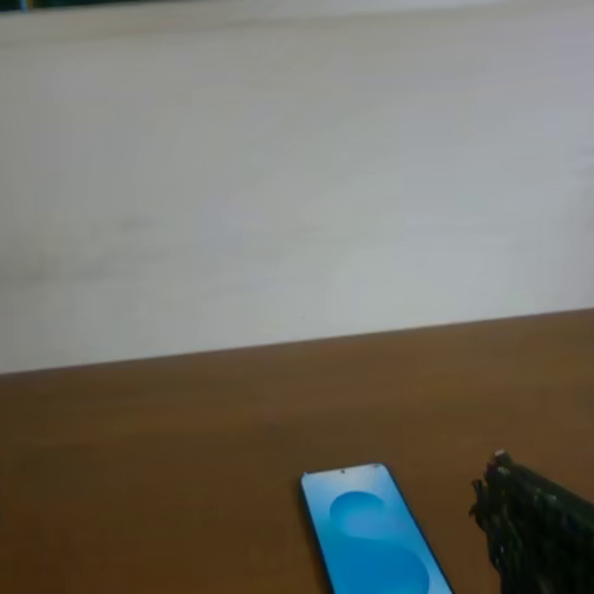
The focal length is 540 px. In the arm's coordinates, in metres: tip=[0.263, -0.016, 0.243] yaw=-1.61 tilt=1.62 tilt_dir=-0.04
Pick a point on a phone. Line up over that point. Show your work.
Phone: pixel (378, 553)
Going straight down, the gripper lands: below the picture
Gap right in the picture ≈ 0.072 m
Gap up in the picture ≈ 0.197 m
Picture right, in the arm's axes = (cos(yaw), sin(yaw)) = (cos(-1.61), sin(-1.61)) = (-0.039, -0.999)
Picture up, in the arm's axes = (-sin(yaw), cos(yaw)) = (0.999, -0.039)
Move = gap right × picture right + gap up × picture up = 0.072 × (-0.039, -0.999) + 0.197 × (0.999, -0.039) = (0.194, -0.080) m
New position = tip + move = (0.263, -0.016) + (0.194, -0.080) = (0.457, -0.096) m
Distance to move = √(0.194² + (-0.080)²) = 0.210 m
Lined up before moving (within 0.02 m)? 0.210 ≥ 0.02, so no
